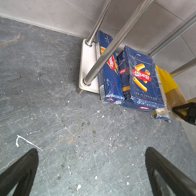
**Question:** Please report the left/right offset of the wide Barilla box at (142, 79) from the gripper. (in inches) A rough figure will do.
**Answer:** Just about 7in to the right.

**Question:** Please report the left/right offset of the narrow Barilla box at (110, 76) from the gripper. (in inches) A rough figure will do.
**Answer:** Just about 2in to the right.

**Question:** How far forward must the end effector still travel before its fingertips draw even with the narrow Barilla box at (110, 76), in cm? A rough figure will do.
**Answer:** About 26cm along the axis.

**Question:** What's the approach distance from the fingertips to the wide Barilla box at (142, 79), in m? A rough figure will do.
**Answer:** Approximately 0.29m.

